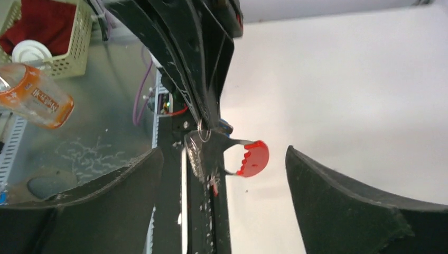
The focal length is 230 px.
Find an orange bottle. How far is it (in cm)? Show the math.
Pixel: (33, 96)
Edges: (21, 115), (44, 74)
Span in pixels = sqrt((44 - 21)^2 + (115 - 74)^2) = 47 px
Actual span ≈ 9.9 cm
Distance from the camera = focal length * actual span / span in pixels = 230 * 9.9 / 47 = 48.4 cm
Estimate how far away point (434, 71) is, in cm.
58.5
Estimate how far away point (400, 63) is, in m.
0.602
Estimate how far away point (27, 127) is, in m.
0.572
